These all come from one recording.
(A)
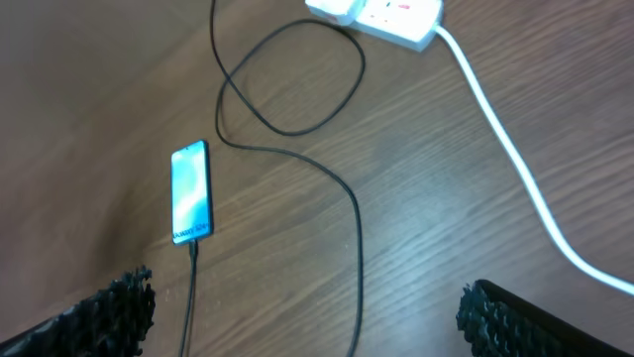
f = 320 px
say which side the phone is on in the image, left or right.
Left.
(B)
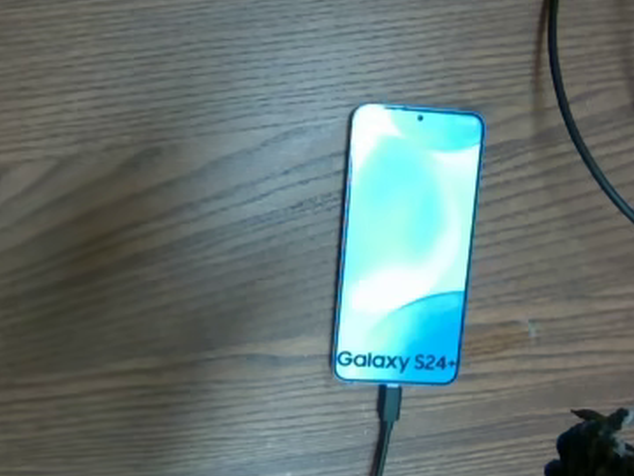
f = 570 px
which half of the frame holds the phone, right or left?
Right.
